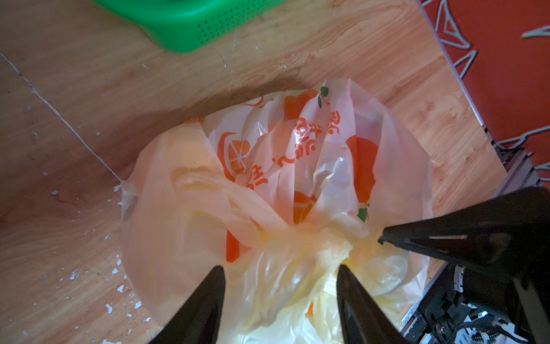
Query: Tell me the sideways offset of the plastic bag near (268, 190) relative to the end effector. Measure in inches.
Result: 0.3 inches to the left
Query: Tell me the sideways offset of the green basket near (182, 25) relative to the end effector. Measure in inches.
Result: 2.8 inches to the left
Query: If we only count the gripper's forward direction, how far is the plastic bag from the fingertips (inches)?
Result: 2.5 inches
Query: Would you say the end effector should go up or down, in its camera view, to point directly at the green basket?
Result: up
